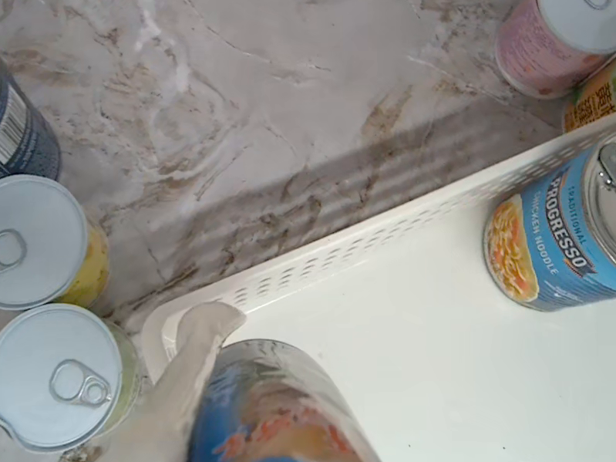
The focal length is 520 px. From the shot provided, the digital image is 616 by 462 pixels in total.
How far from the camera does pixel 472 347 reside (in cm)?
37.0

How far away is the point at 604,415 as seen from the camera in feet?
1.227

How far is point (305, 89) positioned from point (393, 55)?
0.076m

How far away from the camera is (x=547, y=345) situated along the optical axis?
37.9 centimetres

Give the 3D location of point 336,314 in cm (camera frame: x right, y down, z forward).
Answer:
(1.8, 5.5, 36.1)

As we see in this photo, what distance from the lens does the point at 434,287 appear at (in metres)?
0.376

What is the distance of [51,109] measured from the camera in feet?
1.207

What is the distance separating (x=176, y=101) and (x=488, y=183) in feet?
0.738

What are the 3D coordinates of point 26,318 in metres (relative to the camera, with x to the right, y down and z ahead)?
(-0.156, 0.046, 0.275)

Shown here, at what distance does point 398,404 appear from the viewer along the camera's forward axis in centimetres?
35.3

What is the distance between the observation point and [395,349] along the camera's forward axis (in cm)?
36.1

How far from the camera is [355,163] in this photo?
39.2 centimetres

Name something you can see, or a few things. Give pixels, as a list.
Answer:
- can (276,413)

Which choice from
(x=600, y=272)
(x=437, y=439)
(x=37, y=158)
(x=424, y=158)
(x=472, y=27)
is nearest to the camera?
(x=600, y=272)

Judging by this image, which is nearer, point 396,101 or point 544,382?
point 544,382

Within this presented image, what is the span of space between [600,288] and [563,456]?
0.411 ft

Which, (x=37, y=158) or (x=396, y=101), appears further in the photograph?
(x=396, y=101)

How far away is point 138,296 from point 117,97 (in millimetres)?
140
